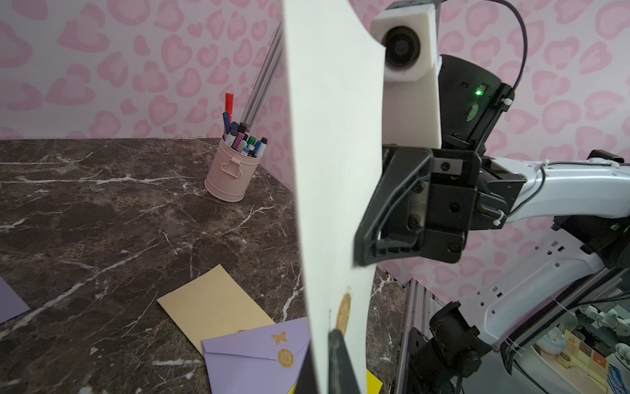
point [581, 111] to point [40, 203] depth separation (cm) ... 17.4
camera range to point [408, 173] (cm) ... 12.9
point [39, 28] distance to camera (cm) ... 40.5
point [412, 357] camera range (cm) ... 48.8
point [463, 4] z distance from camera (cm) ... 60.1
